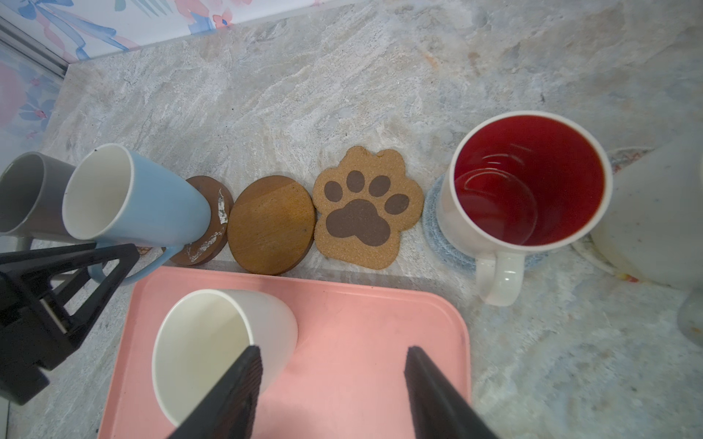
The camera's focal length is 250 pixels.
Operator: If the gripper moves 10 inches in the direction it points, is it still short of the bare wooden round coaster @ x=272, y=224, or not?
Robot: no
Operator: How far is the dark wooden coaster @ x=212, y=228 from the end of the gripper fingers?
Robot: 10.0 inches
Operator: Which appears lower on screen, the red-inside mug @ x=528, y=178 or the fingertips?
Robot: the fingertips
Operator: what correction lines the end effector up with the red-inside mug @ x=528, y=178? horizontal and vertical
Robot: 6.5 inches to the right, 0.9 inches up
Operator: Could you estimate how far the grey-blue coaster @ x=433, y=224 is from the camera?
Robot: 9.3 inches
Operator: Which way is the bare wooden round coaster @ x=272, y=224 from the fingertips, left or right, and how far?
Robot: 2.6 inches to the left
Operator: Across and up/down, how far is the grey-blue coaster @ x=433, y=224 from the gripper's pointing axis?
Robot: 3.9 inches to the right, 0.9 inches down
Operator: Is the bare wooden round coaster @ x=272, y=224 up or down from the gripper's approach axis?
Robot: down
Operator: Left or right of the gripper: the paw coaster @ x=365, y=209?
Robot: right
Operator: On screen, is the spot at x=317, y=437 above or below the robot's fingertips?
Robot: below
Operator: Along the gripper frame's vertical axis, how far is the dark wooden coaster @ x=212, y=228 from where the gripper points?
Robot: 2.2 inches down
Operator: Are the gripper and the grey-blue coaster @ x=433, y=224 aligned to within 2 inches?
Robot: no
